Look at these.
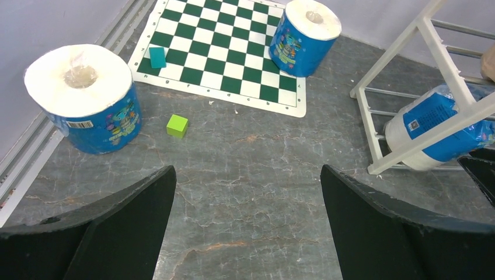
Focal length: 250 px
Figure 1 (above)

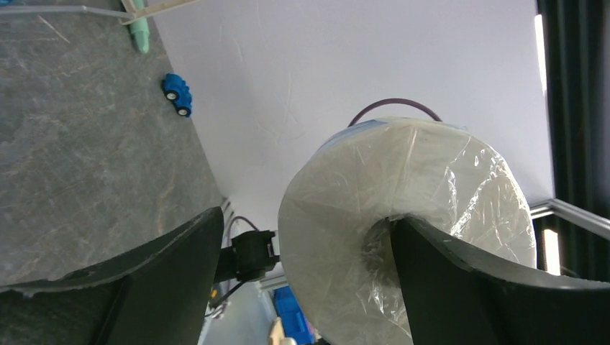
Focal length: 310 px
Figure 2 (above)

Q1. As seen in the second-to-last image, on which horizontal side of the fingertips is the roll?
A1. Left

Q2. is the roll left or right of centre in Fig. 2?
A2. Right

